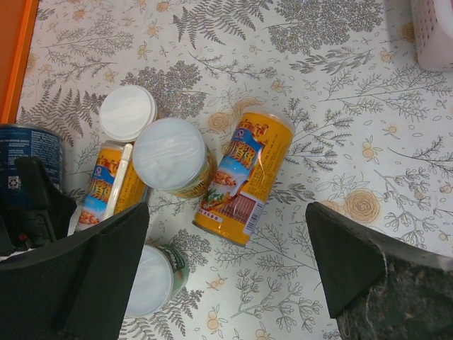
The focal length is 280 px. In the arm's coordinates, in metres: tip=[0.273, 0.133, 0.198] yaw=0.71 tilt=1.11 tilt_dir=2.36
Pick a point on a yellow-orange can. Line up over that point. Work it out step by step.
Yellow-orange can: pixel (233, 202)
Going straight down, the gripper lands at: (248, 222)
Offset right in the image ≈ -0.014 m
Offset up in the image ≈ 0.020 m
Image right, in the arm's axes = (cos(yaw), sin(yaw)) = (cos(0.71), sin(0.71)) = (0.758, 0.652)
Image up, in the arm's axes = (-sin(yaw), cos(yaw)) = (-0.652, 0.758)
Move = offset right × image right + offset up × image up = -0.014 × (0.758, 0.652) + 0.020 × (-0.652, 0.758) = (-0.024, 0.006) m
New position = tip + move = (0.273, 0.133) + (-0.024, 0.006) = (0.249, 0.139) m
Distance to move = √((-0.024)² + 0.006²) = 0.025 m
Lined up already (within 0.02 m)? 0.025 ≥ 0.02, so no
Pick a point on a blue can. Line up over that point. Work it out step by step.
Blue can: pixel (21, 141)
Going straight down, the gripper lands at: (248, 222)
Offset right in the image ≈ -0.244 m
Offset up in the image ≈ 0.086 m
Image right, in the arm's axes = (cos(yaw), sin(yaw)) = (cos(0.71), sin(0.71)) = (0.758, 0.652)
Image up, in the arm's axes = (-sin(yaw), cos(yaw)) = (-0.652, 0.758)
Move = offset right × image right + offset up × image up = -0.244 × (0.758, 0.652) + 0.086 × (-0.652, 0.758) = (-0.241, -0.094) m
New position = tip + move = (0.273, 0.133) + (-0.241, -0.094) = (0.032, 0.039) m
Distance to move = √((-0.241)² + (-0.094)²) = 0.259 m
Lined up already (within 0.02 m)? 0.259 ≥ 0.02, so no
